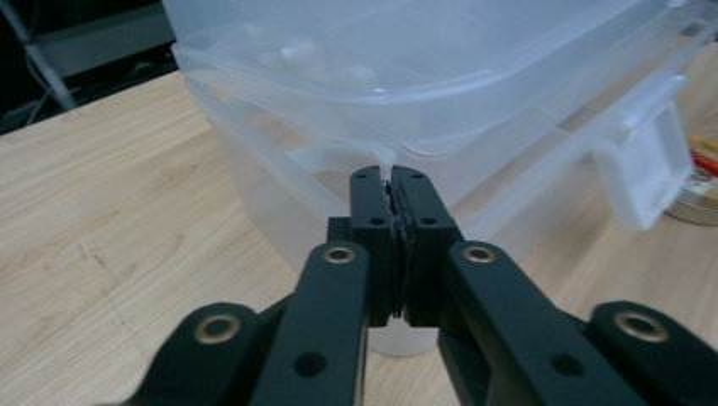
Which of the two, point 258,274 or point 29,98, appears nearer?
point 258,274

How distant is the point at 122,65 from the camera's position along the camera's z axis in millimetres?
1776

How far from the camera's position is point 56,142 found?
1.094 ft

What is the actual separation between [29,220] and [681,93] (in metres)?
0.584

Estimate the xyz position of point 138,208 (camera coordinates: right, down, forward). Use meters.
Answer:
(-0.163, 0.004, 0.270)

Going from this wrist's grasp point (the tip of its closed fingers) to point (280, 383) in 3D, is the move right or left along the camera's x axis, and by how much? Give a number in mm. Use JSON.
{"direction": "left", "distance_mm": 20}

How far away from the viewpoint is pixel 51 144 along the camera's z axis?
1.090 ft

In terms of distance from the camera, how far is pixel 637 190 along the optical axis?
0.647ft

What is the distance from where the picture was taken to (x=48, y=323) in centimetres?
20.7

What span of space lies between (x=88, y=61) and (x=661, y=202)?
5.727 feet

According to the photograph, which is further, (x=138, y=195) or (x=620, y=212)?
(x=138, y=195)

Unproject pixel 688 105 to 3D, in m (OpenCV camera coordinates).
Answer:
(0.315, -0.094, 0.349)

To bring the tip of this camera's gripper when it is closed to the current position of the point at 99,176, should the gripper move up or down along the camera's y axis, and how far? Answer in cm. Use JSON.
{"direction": "up", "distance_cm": 2.4}

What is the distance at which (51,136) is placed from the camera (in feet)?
1.119

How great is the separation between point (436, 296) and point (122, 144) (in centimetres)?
34.4

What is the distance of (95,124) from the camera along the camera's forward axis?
0.354 m

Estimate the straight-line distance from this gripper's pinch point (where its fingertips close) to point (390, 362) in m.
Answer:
0.110

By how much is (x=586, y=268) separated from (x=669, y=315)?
45mm

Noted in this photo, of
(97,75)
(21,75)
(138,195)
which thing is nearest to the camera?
(138,195)

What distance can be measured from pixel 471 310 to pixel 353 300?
0.021 m

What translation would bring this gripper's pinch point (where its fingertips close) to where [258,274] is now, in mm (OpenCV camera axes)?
(-72, 42, 116)

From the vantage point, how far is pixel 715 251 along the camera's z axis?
23.0 cm

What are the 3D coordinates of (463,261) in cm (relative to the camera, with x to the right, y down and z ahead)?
(2.0, 1.1, 7.2)

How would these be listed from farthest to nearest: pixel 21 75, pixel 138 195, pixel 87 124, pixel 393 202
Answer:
pixel 21 75 > pixel 87 124 > pixel 138 195 > pixel 393 202

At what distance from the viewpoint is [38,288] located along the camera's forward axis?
0.224 meters

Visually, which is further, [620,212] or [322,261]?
[620,212]

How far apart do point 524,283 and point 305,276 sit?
0.040m
